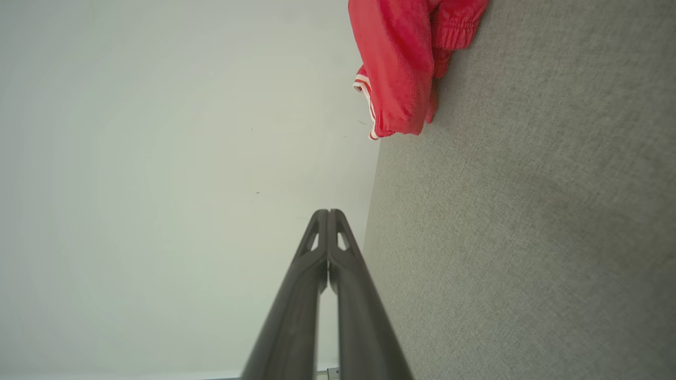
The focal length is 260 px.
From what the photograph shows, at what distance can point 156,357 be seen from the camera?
29.80 inches

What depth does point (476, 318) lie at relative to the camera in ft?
0.560

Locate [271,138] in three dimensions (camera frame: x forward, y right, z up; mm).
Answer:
(528, -132, 104)

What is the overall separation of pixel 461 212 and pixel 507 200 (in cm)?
4.1

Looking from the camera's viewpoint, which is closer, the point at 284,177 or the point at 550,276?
the point at 550,276

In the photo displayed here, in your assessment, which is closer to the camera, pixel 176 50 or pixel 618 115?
pixel 618 115

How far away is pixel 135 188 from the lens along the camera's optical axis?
1.756ft

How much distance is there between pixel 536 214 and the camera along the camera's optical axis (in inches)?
5.08

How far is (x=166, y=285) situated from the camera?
649 millimetres

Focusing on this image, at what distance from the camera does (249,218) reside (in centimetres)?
59.9

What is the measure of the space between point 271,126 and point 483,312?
1.532ft

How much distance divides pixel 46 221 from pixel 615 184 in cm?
87.1

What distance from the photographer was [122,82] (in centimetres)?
44.8

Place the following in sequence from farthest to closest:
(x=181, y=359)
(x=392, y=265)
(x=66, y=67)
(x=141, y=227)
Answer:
(x=181, y=359)
(x=141, y=227)
(x=66, y=67)
(x=392, y=265)

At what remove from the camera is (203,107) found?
1.591 ft

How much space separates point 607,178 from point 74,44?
67.5 cm

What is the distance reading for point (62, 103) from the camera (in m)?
0.449

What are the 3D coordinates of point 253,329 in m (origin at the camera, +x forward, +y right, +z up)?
(0.759, -0.242, -0.413)

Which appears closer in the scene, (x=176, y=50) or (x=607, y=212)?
(x=607, y=212)

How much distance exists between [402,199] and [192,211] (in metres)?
0.488

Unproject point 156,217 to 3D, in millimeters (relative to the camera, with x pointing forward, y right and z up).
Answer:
(567, -396, -61)

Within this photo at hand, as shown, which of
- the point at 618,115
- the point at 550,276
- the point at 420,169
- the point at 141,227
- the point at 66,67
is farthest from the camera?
the point at 141,227

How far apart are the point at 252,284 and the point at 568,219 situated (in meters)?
0.695
